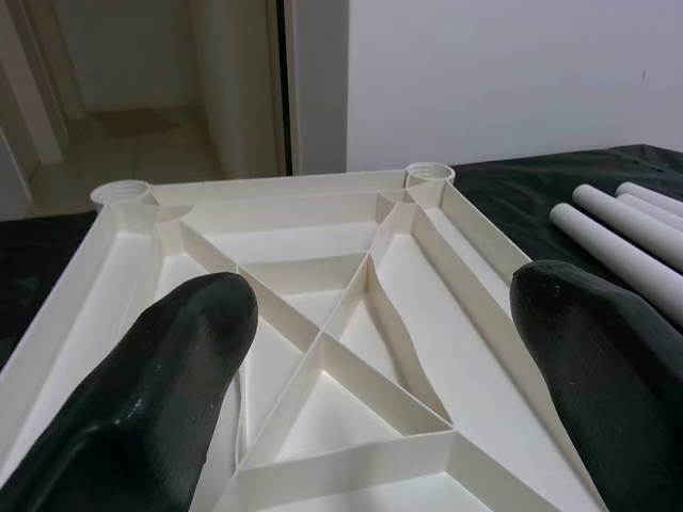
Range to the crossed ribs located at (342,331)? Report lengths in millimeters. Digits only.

297

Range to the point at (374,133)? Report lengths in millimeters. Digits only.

591

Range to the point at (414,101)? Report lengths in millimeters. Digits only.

589

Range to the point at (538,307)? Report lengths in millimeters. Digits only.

89

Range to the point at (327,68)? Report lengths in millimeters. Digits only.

540

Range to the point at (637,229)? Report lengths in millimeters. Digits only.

419

